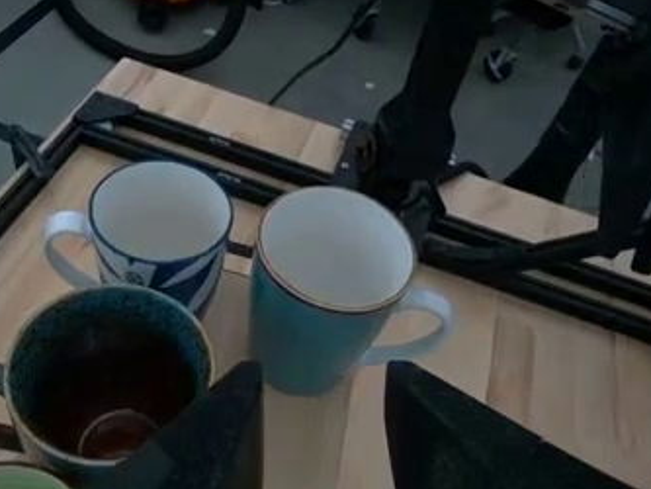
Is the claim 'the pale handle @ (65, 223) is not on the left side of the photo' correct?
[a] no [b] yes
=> [a]
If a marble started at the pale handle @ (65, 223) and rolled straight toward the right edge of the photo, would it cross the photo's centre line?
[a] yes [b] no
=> [a]
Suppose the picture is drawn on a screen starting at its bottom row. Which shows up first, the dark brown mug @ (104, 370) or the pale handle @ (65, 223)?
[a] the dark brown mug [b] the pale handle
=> [a]
